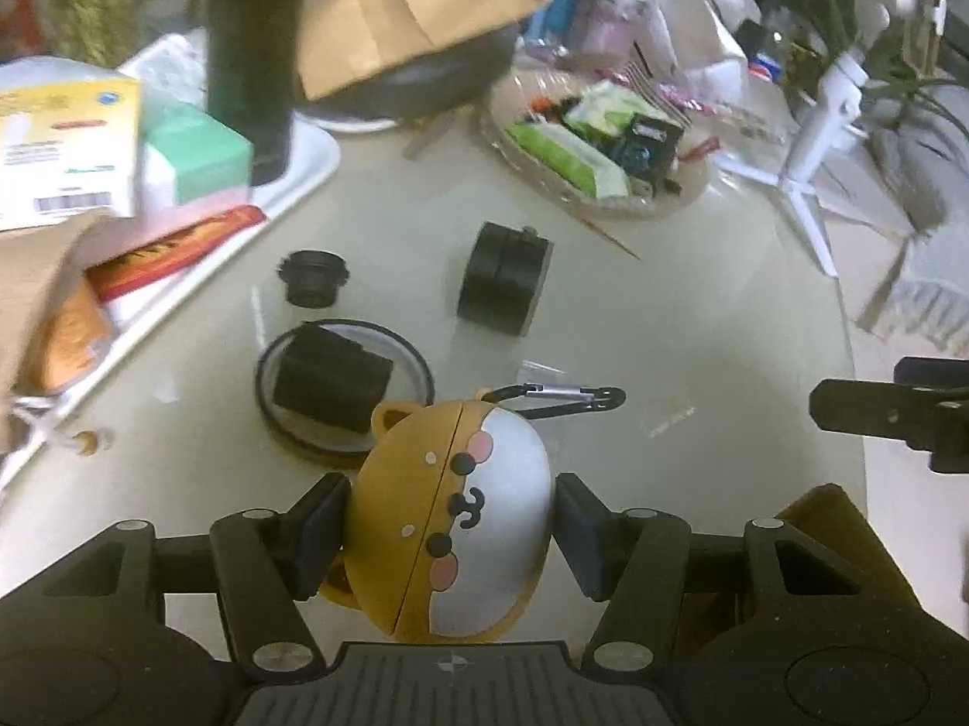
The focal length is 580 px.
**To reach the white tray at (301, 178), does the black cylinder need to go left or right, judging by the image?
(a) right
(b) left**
(b) left

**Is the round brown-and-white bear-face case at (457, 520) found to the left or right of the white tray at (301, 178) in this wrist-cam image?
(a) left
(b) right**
(b) right

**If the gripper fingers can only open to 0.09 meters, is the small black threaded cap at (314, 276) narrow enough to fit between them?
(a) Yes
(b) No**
(a) Yes

